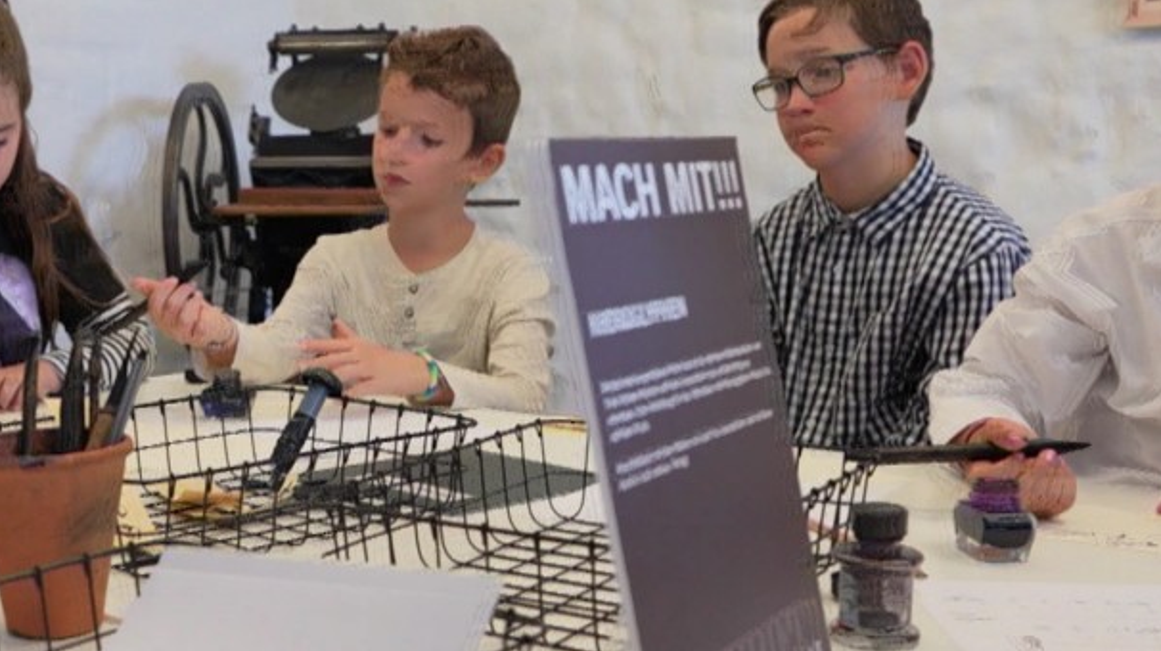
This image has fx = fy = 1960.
From where this photo was taken, how far away is the wire mesh basket at pixel (545, 527) (mm)? Number only.
=> 1141
How far into the scene is the calligraphy pen at pixel (964, 450), counting from the camera (mm)? Number only.
=> 1135
How far is the terracotta flower pot at pixel (48, 533) away from the wire mesh basket at pixel (545, 527) (mm)? Number only.
=> 322
